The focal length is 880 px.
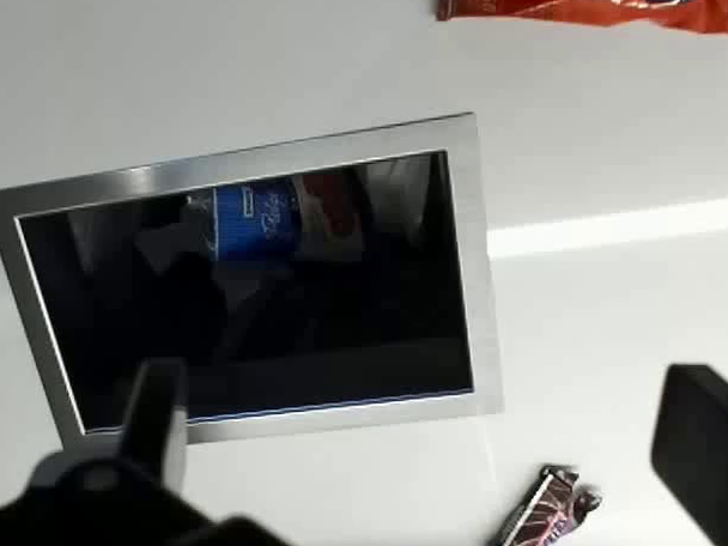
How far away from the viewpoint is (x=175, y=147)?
49.4 cm

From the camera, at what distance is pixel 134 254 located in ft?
1.703

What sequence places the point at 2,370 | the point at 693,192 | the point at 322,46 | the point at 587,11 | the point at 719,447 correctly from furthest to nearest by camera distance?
the point at 2,370 > the point at 693,192 > the point at 322,46 > the point at 587,11 > the point at 719,447

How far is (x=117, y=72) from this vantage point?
47.7 centimetres

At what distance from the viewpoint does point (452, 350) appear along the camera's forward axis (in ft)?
1.778

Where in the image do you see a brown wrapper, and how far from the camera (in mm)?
[539,515], 573 mm

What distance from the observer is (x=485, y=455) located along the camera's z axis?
570mm

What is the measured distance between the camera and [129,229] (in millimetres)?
513

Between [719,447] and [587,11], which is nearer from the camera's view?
[719,447]

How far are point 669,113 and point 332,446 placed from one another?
0.912ft

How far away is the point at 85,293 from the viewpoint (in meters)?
0.529

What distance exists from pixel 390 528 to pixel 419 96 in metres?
0.290

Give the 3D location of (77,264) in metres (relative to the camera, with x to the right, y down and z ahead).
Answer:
(-0.176, -0.006, 0.521)

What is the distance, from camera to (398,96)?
483mm

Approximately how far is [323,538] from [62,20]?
1.219 ft

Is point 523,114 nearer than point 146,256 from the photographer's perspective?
Yes

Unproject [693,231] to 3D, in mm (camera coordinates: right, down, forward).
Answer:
(180, -22, 513)

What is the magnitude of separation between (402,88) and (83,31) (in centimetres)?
17.6
